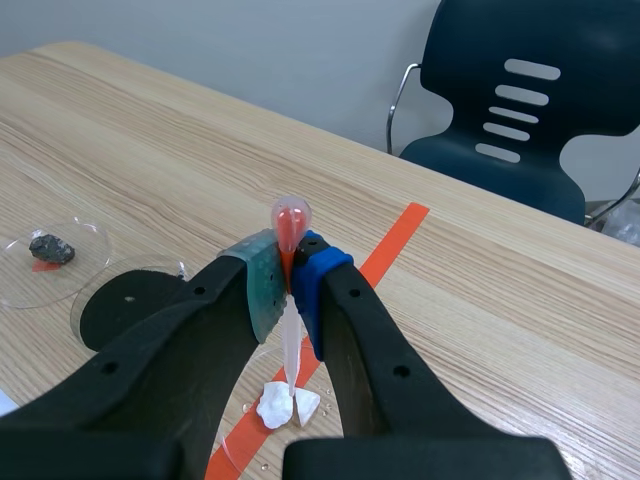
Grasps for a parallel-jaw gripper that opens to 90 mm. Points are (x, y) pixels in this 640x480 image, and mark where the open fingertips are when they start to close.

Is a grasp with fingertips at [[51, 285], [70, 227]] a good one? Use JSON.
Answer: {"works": true}

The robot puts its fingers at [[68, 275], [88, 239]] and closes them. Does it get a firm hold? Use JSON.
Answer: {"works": false, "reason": "slips"}

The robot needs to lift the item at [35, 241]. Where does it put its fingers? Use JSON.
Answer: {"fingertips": [[44, 274], [69, 238]]}

